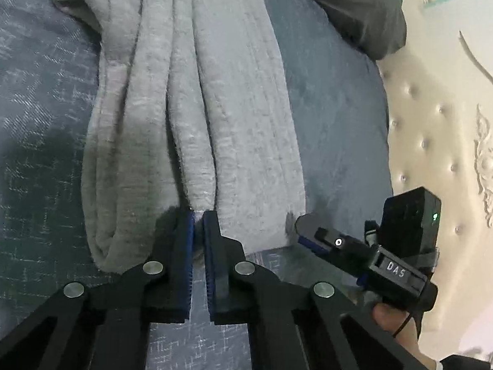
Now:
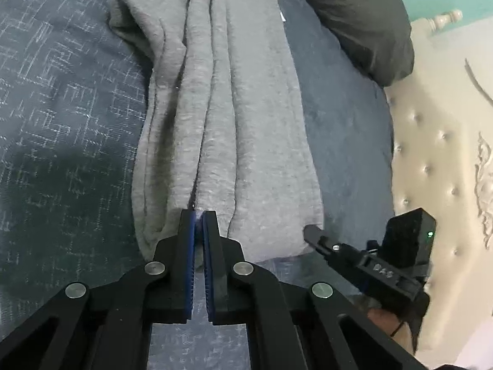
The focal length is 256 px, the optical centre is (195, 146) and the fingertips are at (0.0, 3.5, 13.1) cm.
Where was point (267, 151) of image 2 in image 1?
[243, 132]
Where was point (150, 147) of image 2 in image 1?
[101, 134]
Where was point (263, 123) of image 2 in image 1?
[238, 98]
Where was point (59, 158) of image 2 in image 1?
out of view
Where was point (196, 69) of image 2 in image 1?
[153, 41]
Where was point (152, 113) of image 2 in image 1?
[102, 93]
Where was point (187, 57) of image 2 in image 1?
[141, 26]
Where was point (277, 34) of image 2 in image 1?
[255, 1]
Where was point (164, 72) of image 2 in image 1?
[112, 44]
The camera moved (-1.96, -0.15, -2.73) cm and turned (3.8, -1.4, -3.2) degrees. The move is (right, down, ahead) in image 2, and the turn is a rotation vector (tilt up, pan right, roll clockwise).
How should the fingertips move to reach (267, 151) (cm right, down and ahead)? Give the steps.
Match in image 1: (243, 132)
Lens distortion: too large to triangulate
Depth ~ 17.3 cm
Right of the camera = (x - centre x) * depth / focal length = (267 - 195) * 17.3 / 256 = 4.9 cm
Down from the camera = (y - centre y) * depth / focal length = (151 - 146) * 17.3 / 256 = 0.3 cm
From the fingertips = (right, down, depth) - fingertips = (4.9, 0.3, 17.3) - (0.0, 3.5, 13.1) = (4.9, -3.2, 4.2) cm
Between the fingers? no
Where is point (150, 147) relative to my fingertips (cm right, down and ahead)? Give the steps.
Match in image 1: (101, 134)
Lens distortion: too large to triangulate
Depth ~ 15.5 cm
Right of the camera = (x - centre x) * depth / focal length = (150 - 195) * 15.5 / 256 = -2.7 cm
Down from the camera = (y - centre y) * depth / focal length = (147 - 146) * 15.5 / 256 = 0.1 cm
From the fingertips = (right, down, depth) - fingertips = (-2.7, 0.1, 15.5) - (0.0, 3.5, 13.1) = (-2.7, -3.4, 2.4) cm
Between the fingers? no
